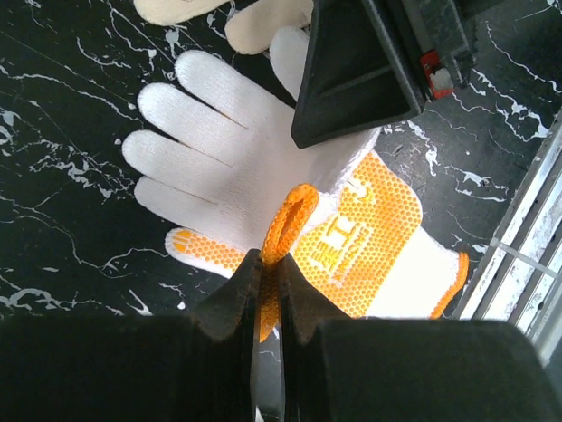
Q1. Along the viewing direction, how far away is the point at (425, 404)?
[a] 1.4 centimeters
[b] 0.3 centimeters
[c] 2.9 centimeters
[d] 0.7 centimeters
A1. c

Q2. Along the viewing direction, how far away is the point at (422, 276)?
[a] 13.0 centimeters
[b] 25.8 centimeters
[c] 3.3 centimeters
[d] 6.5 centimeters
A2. b

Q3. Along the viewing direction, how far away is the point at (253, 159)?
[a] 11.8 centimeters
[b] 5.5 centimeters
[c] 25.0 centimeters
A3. c

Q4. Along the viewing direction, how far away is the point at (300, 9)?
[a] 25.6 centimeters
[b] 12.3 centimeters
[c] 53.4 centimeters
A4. a

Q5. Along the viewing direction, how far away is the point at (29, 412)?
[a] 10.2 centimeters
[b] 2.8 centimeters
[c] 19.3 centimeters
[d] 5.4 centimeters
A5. b

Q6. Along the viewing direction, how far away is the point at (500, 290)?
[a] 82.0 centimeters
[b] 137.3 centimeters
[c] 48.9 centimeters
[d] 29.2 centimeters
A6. d

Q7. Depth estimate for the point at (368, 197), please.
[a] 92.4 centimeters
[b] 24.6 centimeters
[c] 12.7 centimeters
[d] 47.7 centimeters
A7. b

